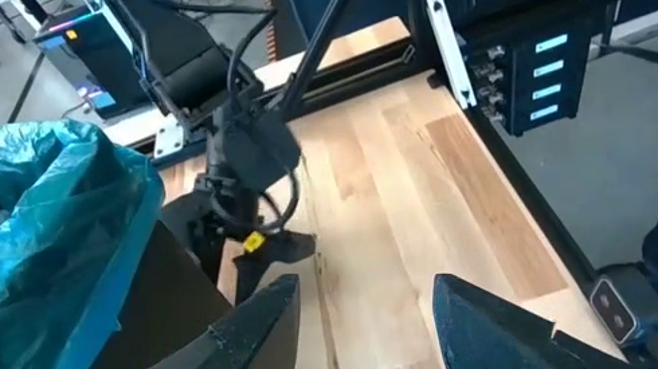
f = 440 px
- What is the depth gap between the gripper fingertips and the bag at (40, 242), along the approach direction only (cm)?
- About 8.1 cm, forward only.
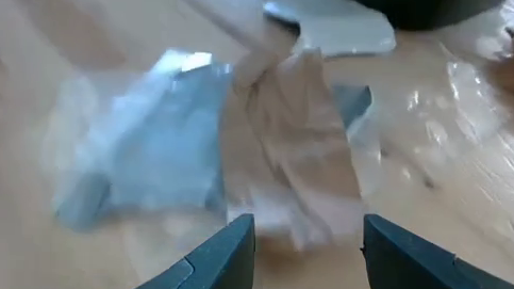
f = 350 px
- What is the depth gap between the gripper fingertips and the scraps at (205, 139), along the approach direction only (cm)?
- About 7.7 cm, forward only.
